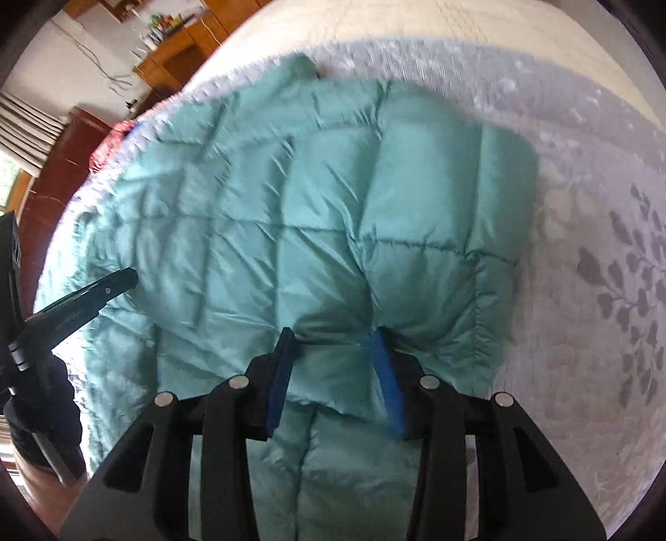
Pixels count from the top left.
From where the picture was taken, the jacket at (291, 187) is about 14.3 cm away.
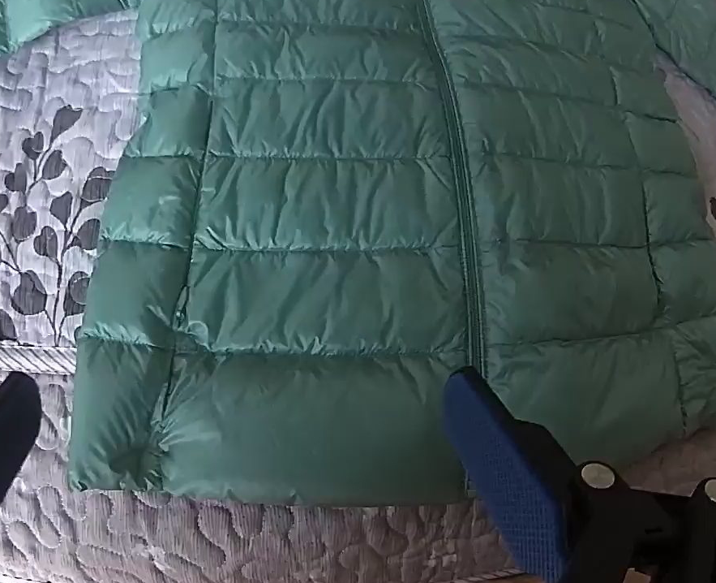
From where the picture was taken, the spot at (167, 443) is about 22.4 cm away.
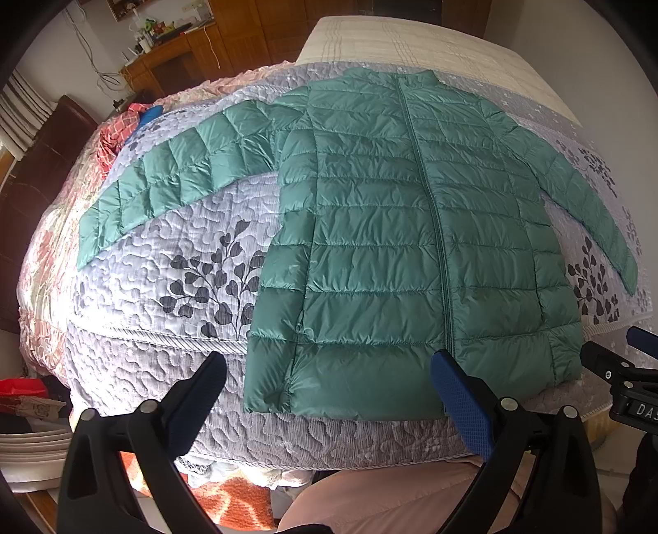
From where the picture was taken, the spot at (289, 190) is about 29.7 cm away.
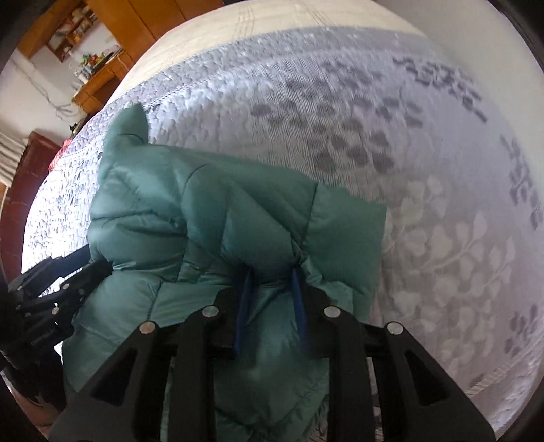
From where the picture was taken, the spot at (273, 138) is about 20.1 cm away.
